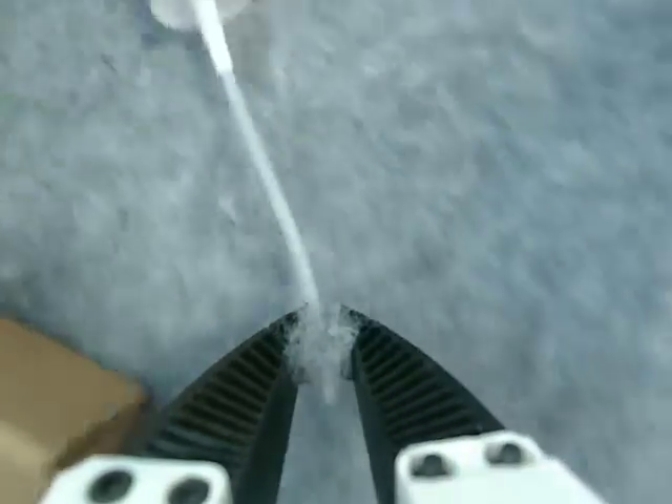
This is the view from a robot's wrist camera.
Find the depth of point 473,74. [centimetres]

Around 12.0 cm

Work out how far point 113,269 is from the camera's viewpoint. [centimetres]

Around 13.4 cm

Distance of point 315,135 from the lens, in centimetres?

Around 12.5 cm

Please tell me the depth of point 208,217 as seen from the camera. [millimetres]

Around 130 mm

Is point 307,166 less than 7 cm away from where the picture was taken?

Nope

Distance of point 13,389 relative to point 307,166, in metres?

Around 0.087 m

